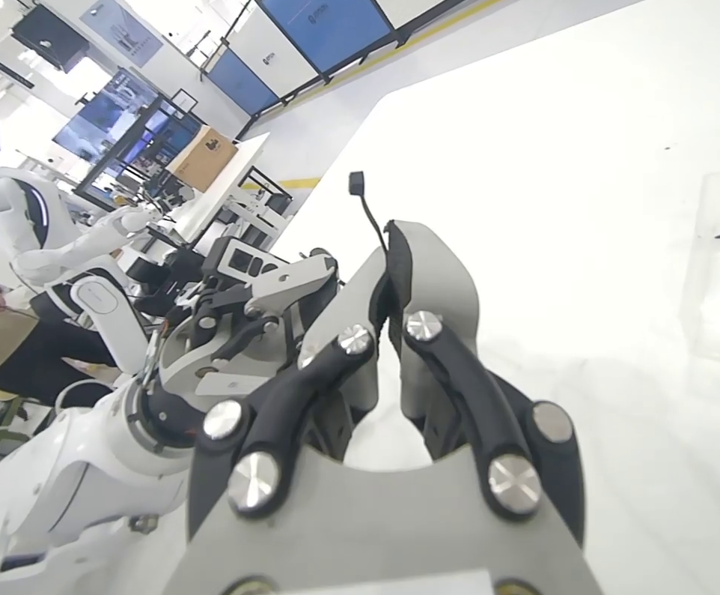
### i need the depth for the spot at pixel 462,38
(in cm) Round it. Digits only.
189

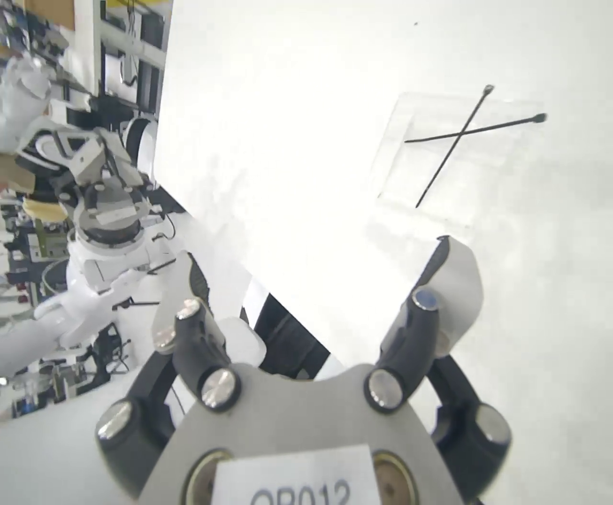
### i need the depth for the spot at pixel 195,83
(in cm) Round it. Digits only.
42

